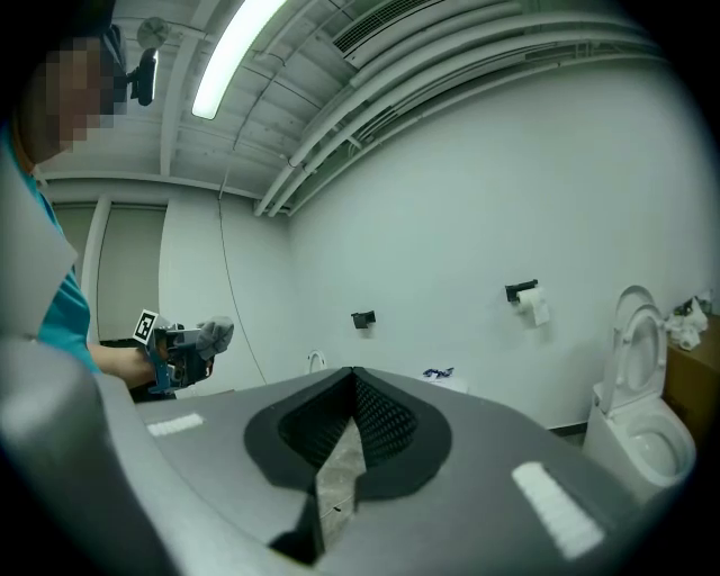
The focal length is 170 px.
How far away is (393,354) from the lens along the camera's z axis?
1.278 meters

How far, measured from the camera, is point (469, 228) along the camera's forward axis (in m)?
0.919

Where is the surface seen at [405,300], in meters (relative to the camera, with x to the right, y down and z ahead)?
(0.352, 0.129, 1.212)

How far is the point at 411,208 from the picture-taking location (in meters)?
1.161

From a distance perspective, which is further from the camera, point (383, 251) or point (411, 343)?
point (383, 251)

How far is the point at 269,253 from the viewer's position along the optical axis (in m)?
1.944

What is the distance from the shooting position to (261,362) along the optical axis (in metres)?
1.598

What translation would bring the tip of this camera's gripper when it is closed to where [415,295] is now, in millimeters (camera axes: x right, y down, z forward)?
(418, 32, 1055)

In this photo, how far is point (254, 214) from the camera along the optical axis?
1.860 meters

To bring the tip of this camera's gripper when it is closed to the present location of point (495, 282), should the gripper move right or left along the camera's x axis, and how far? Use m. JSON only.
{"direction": "right", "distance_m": 0.815}

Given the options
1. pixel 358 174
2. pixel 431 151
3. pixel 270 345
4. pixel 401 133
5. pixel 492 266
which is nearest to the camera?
pixel 492 266

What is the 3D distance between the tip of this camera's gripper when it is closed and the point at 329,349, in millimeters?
1806

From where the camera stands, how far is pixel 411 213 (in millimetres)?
1162

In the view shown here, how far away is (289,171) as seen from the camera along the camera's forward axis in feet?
4.495

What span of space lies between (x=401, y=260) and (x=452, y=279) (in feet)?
1.290

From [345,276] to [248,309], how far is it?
1.124 metres

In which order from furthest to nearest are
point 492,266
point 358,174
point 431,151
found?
1. point 358,174
2. point 431,151
3. point 492,266

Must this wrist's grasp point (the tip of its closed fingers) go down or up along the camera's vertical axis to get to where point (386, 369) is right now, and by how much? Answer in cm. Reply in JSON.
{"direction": "down", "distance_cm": 66.6}

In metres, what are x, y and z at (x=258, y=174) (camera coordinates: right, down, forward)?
(-1.195, -1.308, 1.677)

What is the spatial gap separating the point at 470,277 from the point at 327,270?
50.78 inches

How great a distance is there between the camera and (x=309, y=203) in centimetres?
193.8

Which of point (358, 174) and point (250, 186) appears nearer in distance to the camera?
point (358, 174)

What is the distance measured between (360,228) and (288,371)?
1.749 metres

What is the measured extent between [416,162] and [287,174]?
3.836 ft

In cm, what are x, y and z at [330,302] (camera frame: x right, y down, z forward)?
(-28.0, 19.3, 172.9)

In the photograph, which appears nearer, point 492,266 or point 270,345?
point 492,266

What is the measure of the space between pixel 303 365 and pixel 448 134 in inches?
105.17
